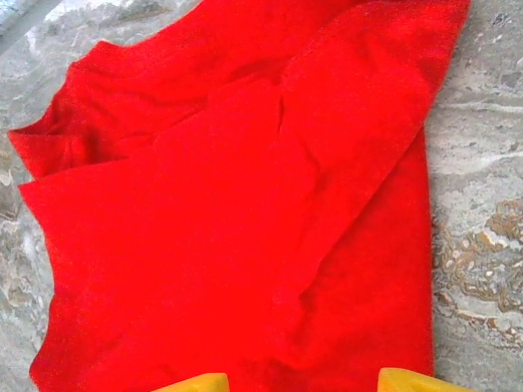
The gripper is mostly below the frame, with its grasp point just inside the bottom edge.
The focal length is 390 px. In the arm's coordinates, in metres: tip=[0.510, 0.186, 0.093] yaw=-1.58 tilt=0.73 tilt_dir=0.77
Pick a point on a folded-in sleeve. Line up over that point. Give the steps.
Folded-in sleeve: pixel (227, 231)
Going straight down, the gripper lands at: (392, 341)
Error right in the image ≈ -0.075 m
Error up in the image ≈ 0.045 m
Image right, in the arm's axes = (cos(yaw), sin(yaw)) = (cos(-1.58), sin(-1.58)) = (-0.009, -1.000)
Image up, in the arm's axes = (-sin(yaw), cos(yaw)) = (1.000, -0.009)
Move = error right * image right + error up * image up = -0.075 * (-0.009, -1.000) + 0.045 * (1.000, -0.009) = (0.046, 0.075) m
Target = tip + move = (0.510, 0.186) + (0.046, 0.075) = (0.556, 0.261) m
Length of the move = sqrt(0.046^2 + 0.075^2) = 0.088 m
Lined up to begin with (within 0.02 m)? 0.088 >= 0.02, so no
